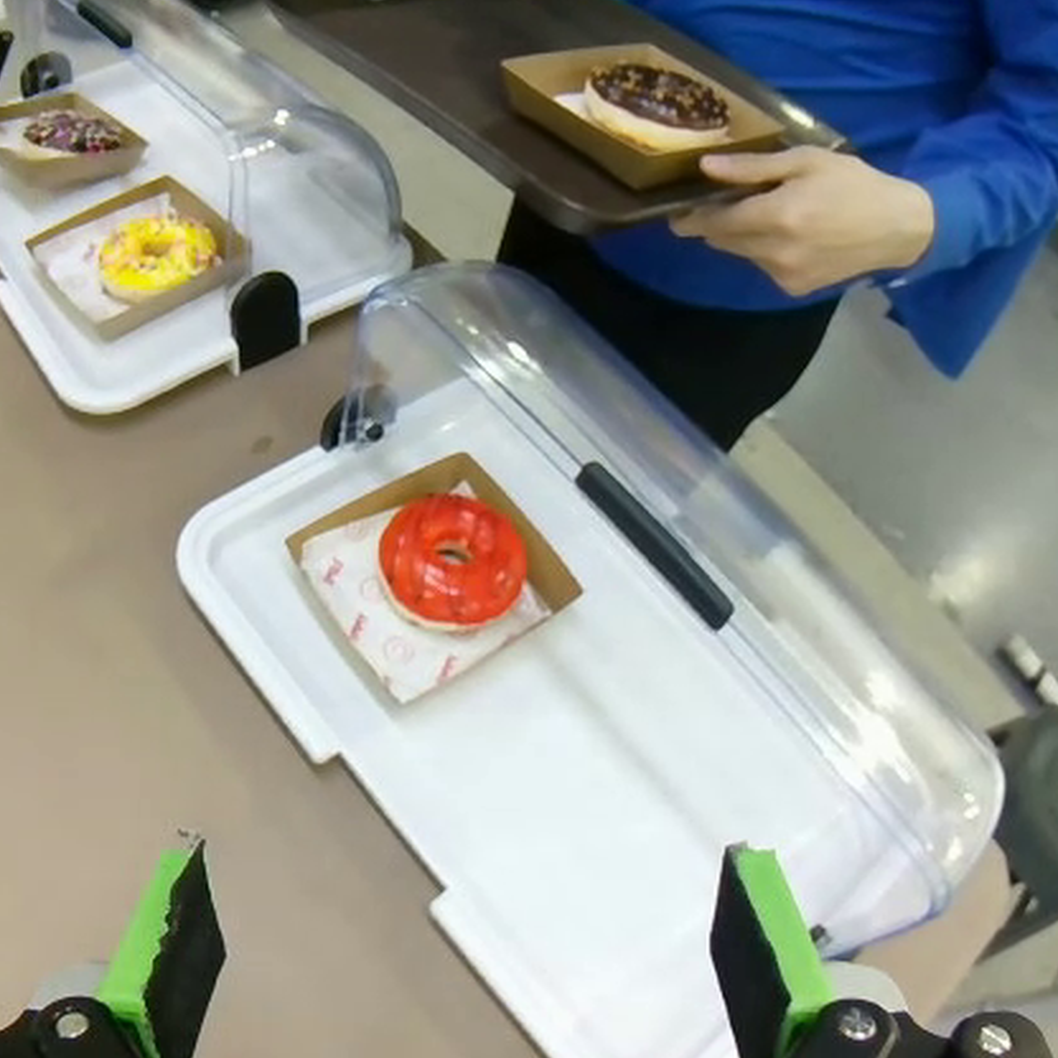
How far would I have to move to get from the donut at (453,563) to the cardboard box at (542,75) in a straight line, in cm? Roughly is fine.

approx. 30 centimeters

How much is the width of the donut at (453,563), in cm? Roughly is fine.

approx. 9 centimeters

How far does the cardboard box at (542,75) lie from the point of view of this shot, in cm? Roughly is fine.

approx. 46 centimeters

